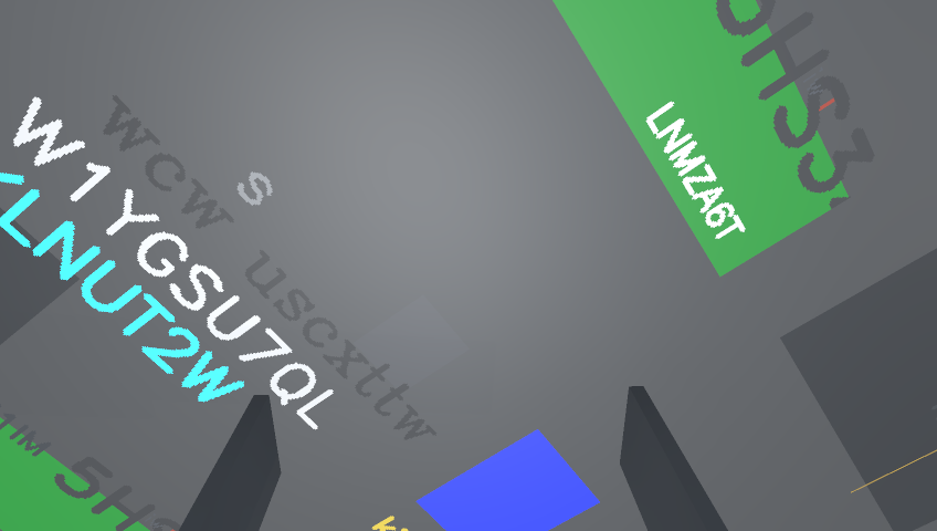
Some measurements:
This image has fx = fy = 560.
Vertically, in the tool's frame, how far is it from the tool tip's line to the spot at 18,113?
Up 6.7 cm
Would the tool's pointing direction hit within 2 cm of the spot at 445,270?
No
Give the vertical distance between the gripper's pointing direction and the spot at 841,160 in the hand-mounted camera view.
Up 5.6 cm
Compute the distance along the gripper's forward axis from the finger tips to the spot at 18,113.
Approximately 1.6 cm
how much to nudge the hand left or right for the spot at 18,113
Left 8.5 cm
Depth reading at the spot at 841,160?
Approximately 11.9 cm
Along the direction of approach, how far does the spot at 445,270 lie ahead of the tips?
Approximately 1.5 cm
